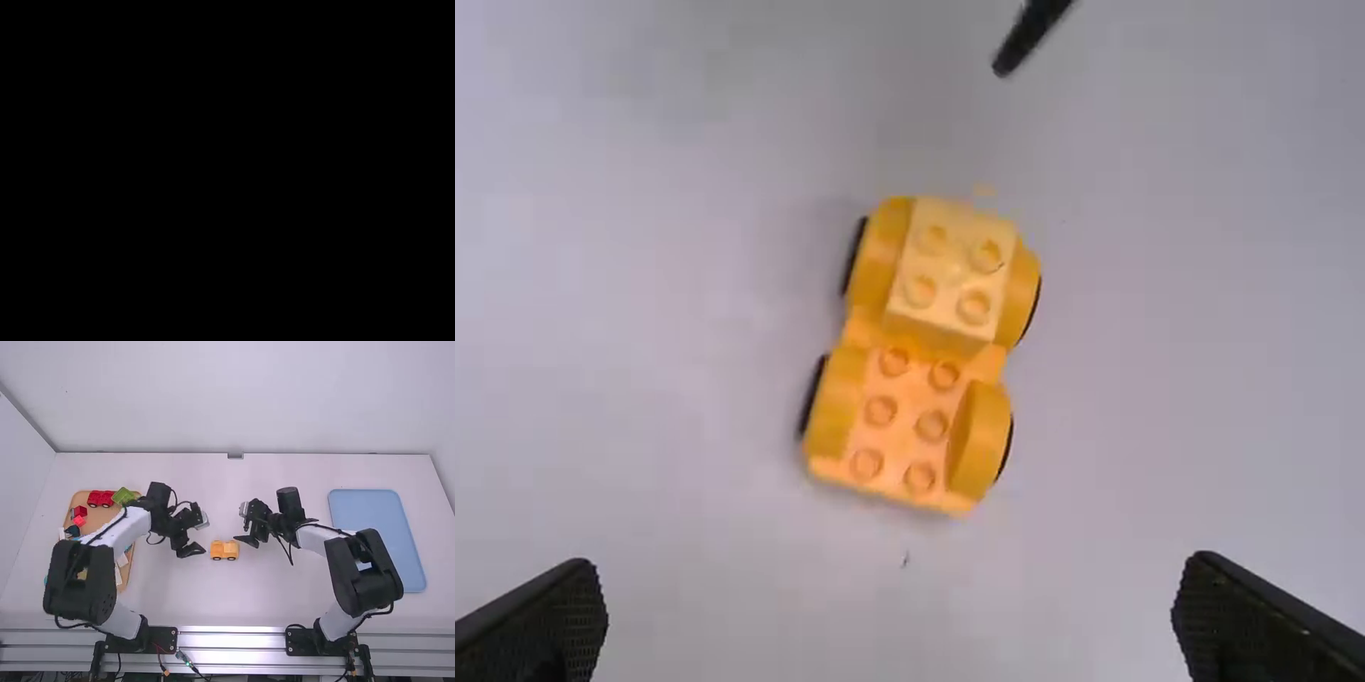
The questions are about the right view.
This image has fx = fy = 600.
Depth-wise, along the approach, the paler yellow block located at (952,274) lies in front of the fingers by 0.089m.
To be in line with the paler yellow block located at (952,274), the fingertips should slide 0.017m right.
In tool coordinates, the vertical delta from the gripper's pointing axis to the paler yellow block located at (952,274) is 0.025m up.
